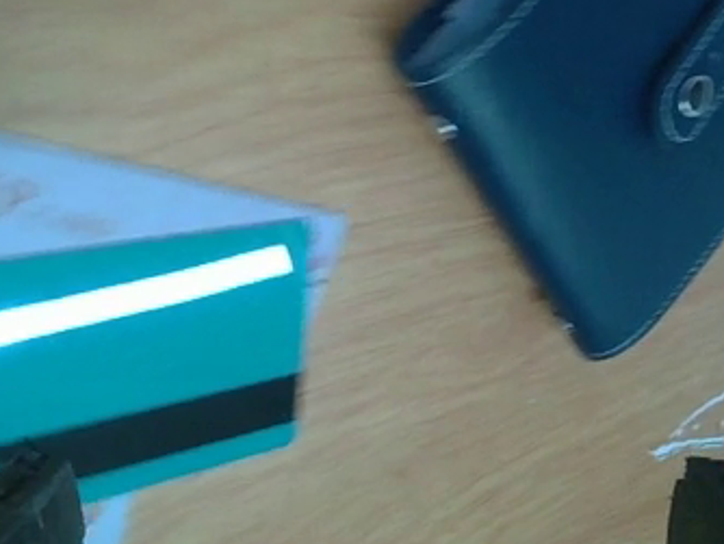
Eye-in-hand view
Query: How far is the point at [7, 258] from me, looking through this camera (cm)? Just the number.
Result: 14.1
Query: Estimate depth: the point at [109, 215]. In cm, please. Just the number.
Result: 14.8
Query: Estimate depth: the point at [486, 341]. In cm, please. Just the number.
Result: 21.5
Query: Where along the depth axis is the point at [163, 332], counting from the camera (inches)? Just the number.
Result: 6.4
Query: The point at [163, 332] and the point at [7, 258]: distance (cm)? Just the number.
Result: 3.3
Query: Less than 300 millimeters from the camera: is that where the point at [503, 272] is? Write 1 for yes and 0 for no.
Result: 1
